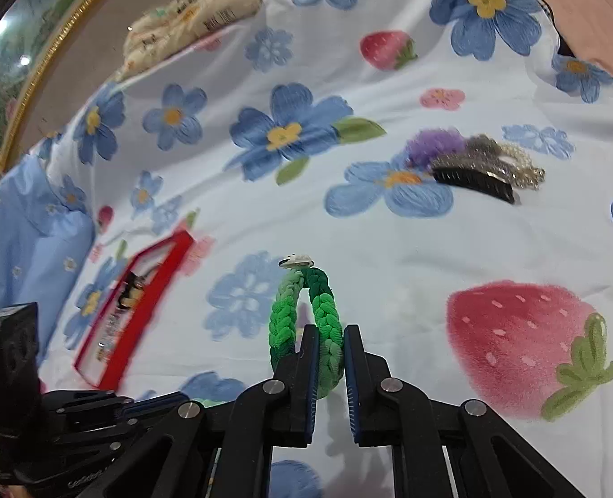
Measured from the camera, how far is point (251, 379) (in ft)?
0.640

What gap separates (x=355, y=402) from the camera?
0.072 metres

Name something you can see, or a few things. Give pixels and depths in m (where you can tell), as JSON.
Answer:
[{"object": "braided green bracelet", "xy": [304, 308]}, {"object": "black hair clip", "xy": [475, 180], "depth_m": 0.221}, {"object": "folded patterned cloth", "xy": [192, 15]}, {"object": "purple fluffy tie", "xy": [435, 144]}, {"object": "pearl bracelet", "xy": [522, 168]}]

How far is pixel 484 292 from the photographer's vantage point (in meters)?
0.155

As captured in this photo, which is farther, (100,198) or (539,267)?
(100,198)

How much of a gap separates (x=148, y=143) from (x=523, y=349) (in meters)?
0.789

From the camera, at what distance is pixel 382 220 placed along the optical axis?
25.0cm

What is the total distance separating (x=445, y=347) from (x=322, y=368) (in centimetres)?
7.8

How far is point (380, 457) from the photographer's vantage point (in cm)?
11.4

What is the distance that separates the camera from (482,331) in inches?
5.18

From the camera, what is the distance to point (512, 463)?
0.039m

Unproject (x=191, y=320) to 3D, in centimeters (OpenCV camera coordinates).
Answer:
(-13.1, 7.9, 28.8)

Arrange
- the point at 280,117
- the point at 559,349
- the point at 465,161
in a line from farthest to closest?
the point at 280,117 > the point at 465,161 > the point at 559,349

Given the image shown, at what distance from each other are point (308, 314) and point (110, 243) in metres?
0.736

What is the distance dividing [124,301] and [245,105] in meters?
0.464

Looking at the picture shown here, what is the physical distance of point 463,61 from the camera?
376 mm

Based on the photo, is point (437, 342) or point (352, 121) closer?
point (437, 342)

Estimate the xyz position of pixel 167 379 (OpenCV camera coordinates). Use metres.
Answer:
(-0.143, 0.129, 0.232)
